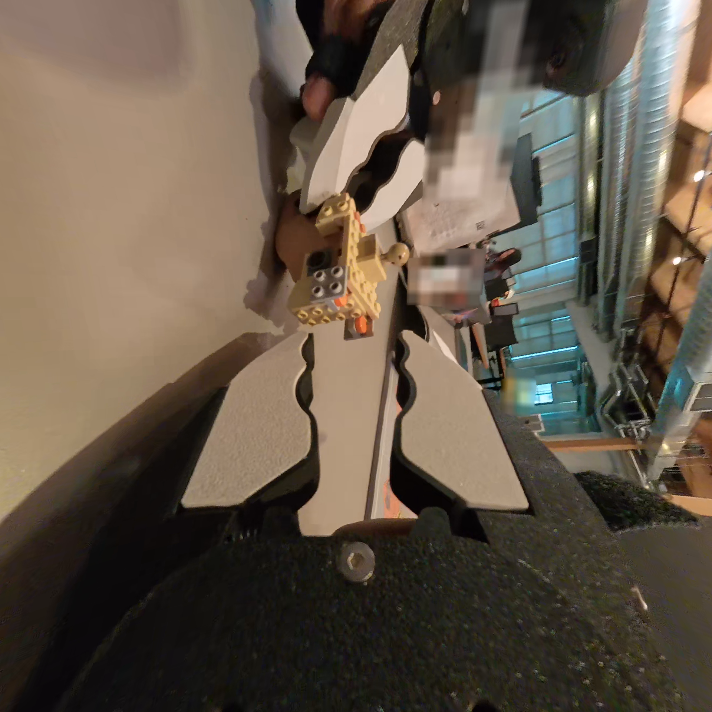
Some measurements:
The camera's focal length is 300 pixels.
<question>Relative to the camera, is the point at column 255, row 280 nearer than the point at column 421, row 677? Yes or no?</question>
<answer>no</answer>
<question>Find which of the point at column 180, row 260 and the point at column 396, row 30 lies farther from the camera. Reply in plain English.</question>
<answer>The point at column 396, row 30 lies farther out.</answer>
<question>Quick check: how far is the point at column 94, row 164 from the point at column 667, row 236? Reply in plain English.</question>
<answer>About 657.1 cm, straight-line.</answer>
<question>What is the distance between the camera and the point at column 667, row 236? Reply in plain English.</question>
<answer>That's 439.8 cm.</answer>
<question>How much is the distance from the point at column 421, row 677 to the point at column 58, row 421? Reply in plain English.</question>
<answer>Just about 9.9 cm.</answer>
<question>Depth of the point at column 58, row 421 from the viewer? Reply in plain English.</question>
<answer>Maybe 7.9 cm.</answer>
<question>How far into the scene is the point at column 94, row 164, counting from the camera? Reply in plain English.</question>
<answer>Close to 9.8 cm.</answer>
